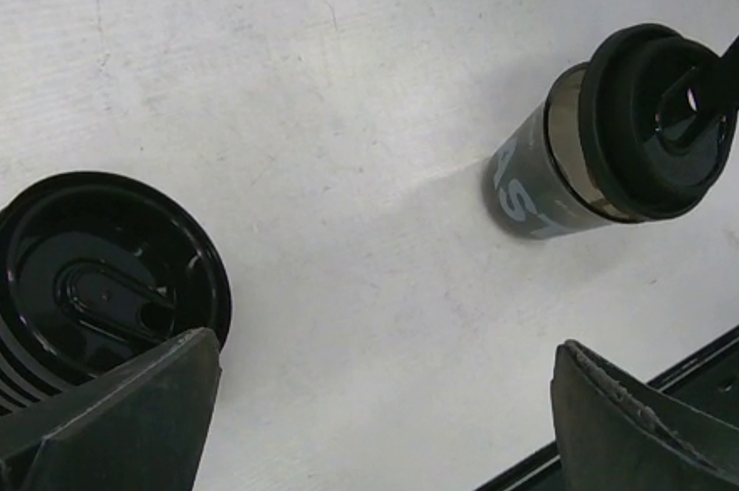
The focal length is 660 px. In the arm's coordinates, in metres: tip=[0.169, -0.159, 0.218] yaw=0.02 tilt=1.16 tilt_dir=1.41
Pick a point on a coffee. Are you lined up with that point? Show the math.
Coffee: pixel (542, 176)
Spot straight below the gripper: (244, 395)
Gap right in the picture ~ 0.125 m
Gap up in the picture ~ 0.107 m
Picture right, in the arm's axes = (cos(yaw), sin(yaw)) = (cos(0.02), sin(0.02)) = (1.000, 0.020)
Picture up, in the arm's axes = (-sin(yaw), cos(yaw)) = (-0.020, 1.000)
Move = gap right * picture right + gap up * picture up = 0.125 * (1.000, 0.020) + 0.107 * (-0.020, 1.000) = (0.123, 0.110) m
New position = tip + move = (0.169, -0.159) + (0.123, 0.110) = (0.292, -0.049) m
Length of the move = sqrt(0.123**2 + 0.110**2) = 0.165 m
Lined up (within 0.02 m)? 0.165 >= 0.02, so no
